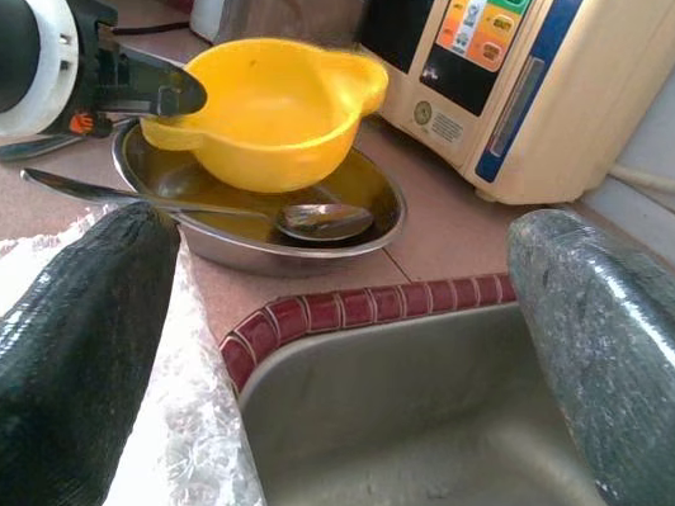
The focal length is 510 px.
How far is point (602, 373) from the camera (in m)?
0.07
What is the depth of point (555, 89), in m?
0.33
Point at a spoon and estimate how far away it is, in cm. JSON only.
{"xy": [305, 221], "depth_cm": 25.9}
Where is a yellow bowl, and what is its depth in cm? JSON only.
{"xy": [274, 128], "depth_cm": 32.8}
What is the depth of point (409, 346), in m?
0.29
